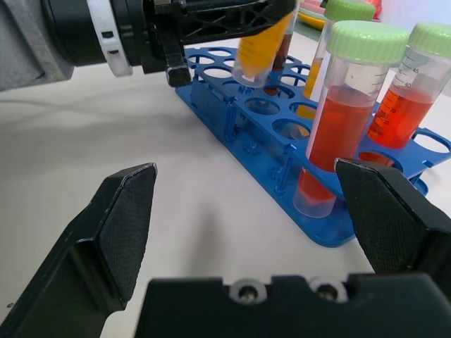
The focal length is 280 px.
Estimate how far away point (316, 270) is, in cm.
16.2
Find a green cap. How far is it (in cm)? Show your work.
Pixel: (365, 42)
Edge pixels: (329, 37), (405, 47)
Size in the image = √((405 - 329)² + (47 - 37)²) = 77 px
True size ≈ 3.1 cm
Depth = focal length × true size / size in the image = 280 × 3.1 / 77 = 11.3 cm
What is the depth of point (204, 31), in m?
0.160
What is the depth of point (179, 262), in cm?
15.5
